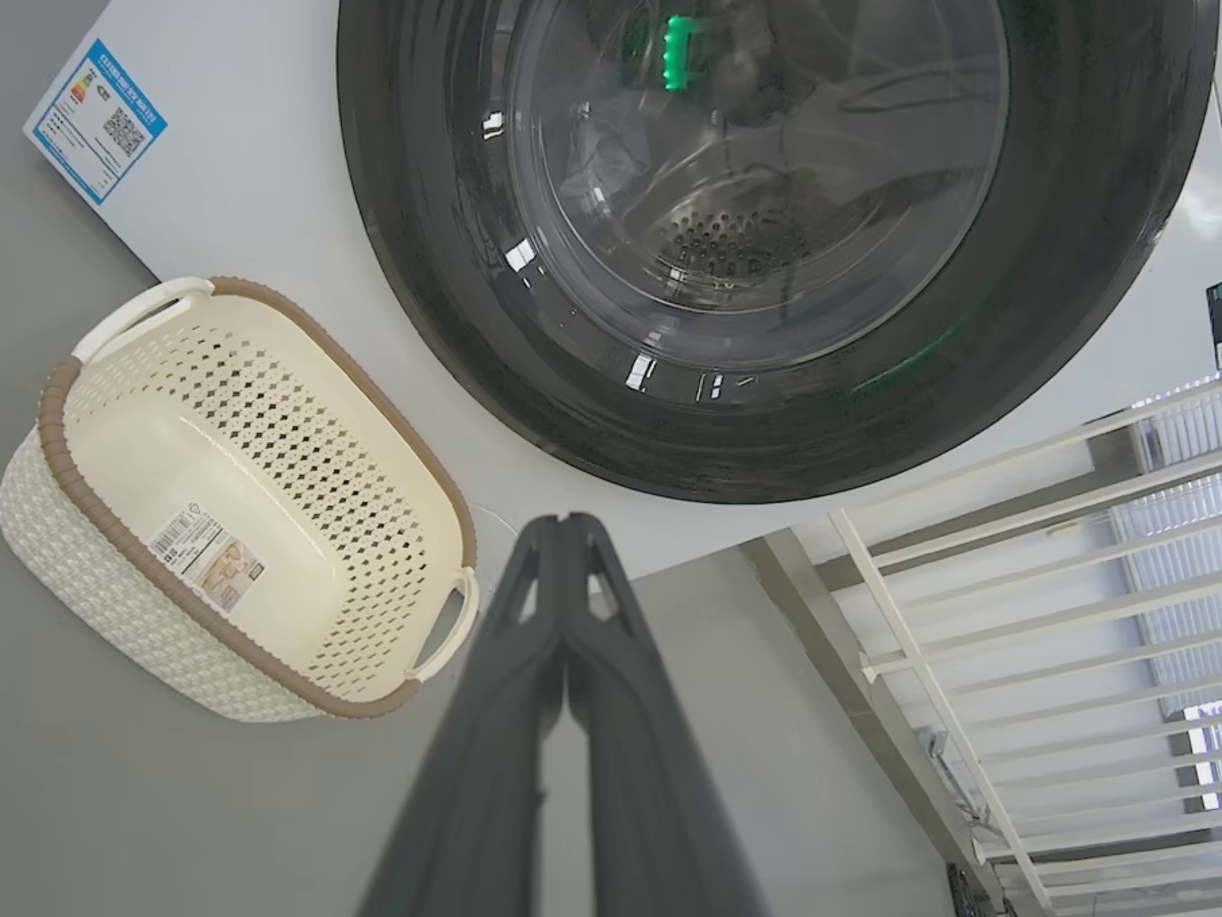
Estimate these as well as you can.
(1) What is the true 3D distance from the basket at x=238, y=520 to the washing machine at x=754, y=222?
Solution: 433 millimetres
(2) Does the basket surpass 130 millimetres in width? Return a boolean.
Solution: True
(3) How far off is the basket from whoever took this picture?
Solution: 503 millimetres
